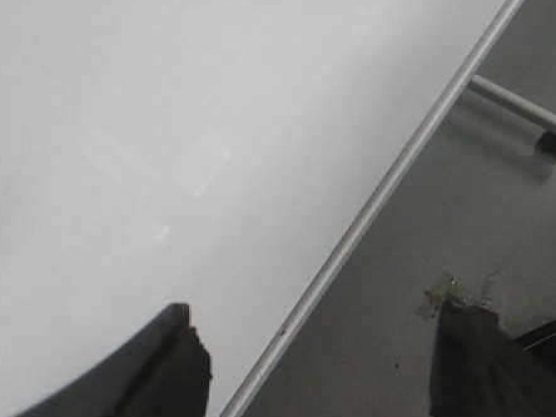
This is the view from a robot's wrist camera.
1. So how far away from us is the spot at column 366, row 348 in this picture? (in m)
1.081 m
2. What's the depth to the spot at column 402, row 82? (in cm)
45.3 cm
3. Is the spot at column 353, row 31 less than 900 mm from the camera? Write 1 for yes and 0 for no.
1
